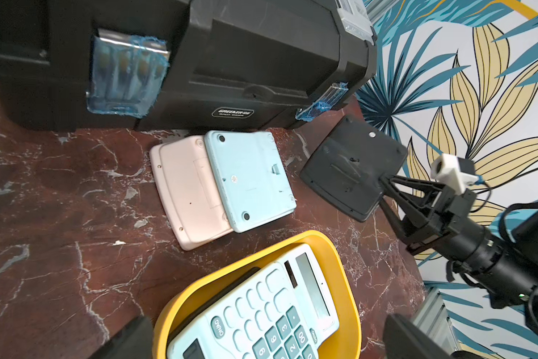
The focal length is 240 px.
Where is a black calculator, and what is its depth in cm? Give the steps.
Position in the image: (349, 170)
Opposite edges: (328, 202), (379, 131)
Span in the image = √((379 − 328)² + (202 − 131)²) = 87 px
Real span ≈ 14.1 cm
Depth = focal length × real span / span in the image = 240 × 14.1 / 87 = 38.9 cm
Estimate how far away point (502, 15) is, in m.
0.519
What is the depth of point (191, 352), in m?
0.193
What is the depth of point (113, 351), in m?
0.074
